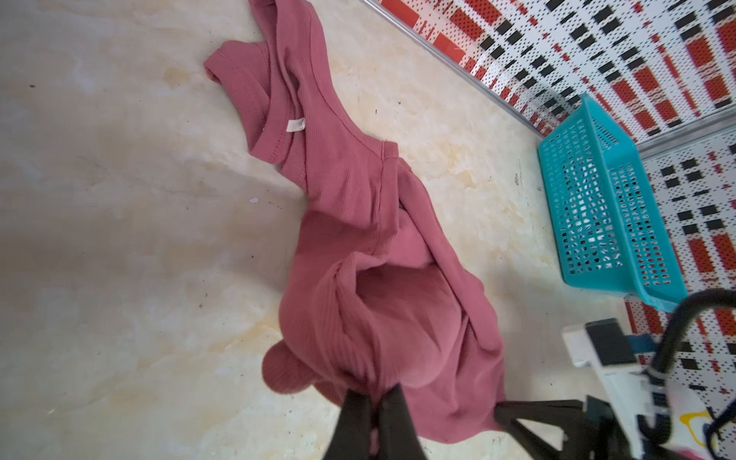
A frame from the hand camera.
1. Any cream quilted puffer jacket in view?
No.
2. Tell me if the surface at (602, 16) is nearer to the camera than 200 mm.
No.
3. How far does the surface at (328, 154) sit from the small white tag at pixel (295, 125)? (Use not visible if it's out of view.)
36 mm.
